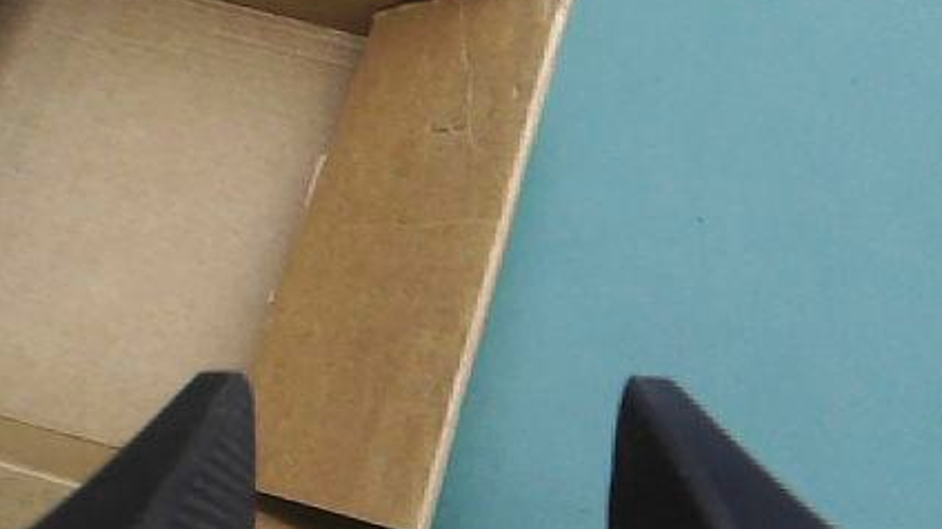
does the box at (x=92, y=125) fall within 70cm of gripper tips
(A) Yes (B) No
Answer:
A
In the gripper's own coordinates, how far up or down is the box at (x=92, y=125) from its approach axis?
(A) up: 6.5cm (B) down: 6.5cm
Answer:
B
